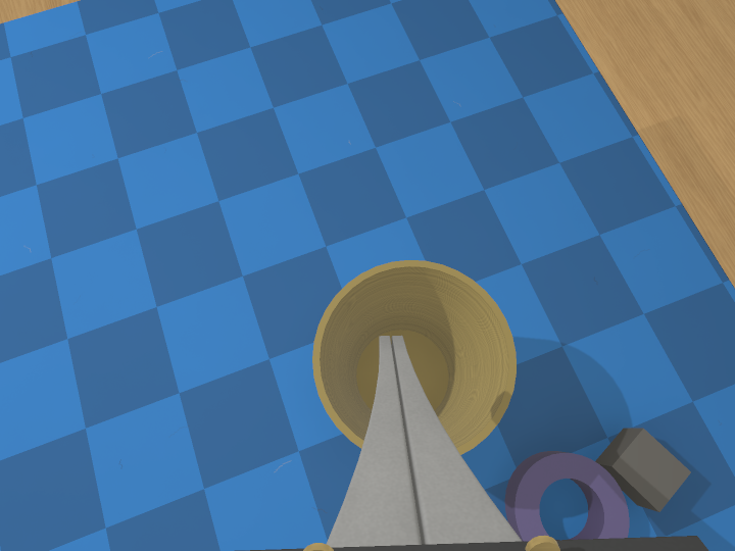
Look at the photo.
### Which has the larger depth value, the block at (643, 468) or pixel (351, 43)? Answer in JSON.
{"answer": "pixel (351, 43)"}

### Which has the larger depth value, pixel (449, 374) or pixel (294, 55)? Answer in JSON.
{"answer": "pixel (294, 55)"}

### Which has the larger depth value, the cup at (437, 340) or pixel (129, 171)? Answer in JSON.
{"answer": "pixel (129, 171)"}

